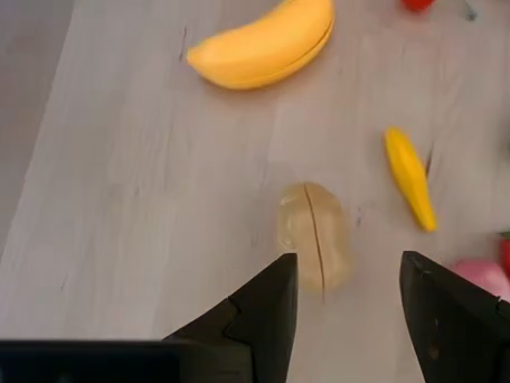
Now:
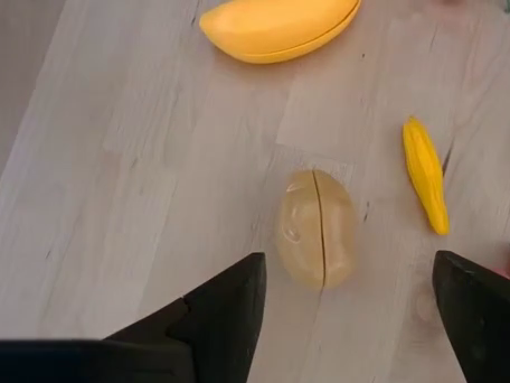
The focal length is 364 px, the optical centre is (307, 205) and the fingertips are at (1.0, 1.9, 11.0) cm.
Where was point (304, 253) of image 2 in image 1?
[302, 261]
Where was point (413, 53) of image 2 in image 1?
[386, 65]
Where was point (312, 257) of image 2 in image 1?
[310, 263]
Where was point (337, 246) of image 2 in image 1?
[332, 252]
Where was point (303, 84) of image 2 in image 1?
[288, 104]
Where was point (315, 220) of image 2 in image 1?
[309, 228]
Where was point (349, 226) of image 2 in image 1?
[342, 232]
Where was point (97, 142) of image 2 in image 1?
[101, 177]
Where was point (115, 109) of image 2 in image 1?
[115, 145]
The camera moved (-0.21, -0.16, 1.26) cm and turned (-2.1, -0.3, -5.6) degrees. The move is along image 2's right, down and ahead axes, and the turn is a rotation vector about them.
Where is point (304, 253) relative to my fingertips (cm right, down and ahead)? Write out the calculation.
In image 1: (302, 261)
Lens distortion: small
Without the rotation = (302, 261) rotated by (2.1, 0.3, 5.6) degrees = (299, 247)
Shift in y = 247 - 253 = -6 px, too small to triangulate
Estimated depth ≈ 15.4 cm
Right of the camera = (x - centre x) * depth / focal length = (304 - 307) * 15.4 / 364 = -0.1 cm
Down from the camera = (y - centre y) * depth / focal length = (253 - 205) * 15.4 / 364 = 2.0 cm
Offset = (right, down, depth) - fingertips = (-0.1, 2.0, 15.4) - (1.0, 1.9, 11.0) = (-1.1, 0.1, 4.4) cm
If I closed now, would that point be between the fingertips? no
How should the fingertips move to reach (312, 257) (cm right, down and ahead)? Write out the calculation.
In image 1: (310, 263)
Lens distortion: small
Without the rotation = (310, 263) rotated by (2.1, 0.3, 5.6) degrees = (307, 250)
Shift in y = 250 - 257 = -7 px, too small to triangulate
Estimated depth ≈ 15.3 cm
Right of the camera = (x - centre x) * depth / focal length = (312 - 307) * 15.3 / 364 = 0.2 cm
Down from the camera = (y - centre y) * depth / focal length = (257 - 205) * 15.3 / 364 = 2.2 cm
Offset = (right, down, depth) - fingertips = (0.2, 2.2, 15.3) - (1.0, 1.9, 11.0) = (-0.8, 0.3, 4.3) cm
If I closed now, would that point be between the fingertips? no
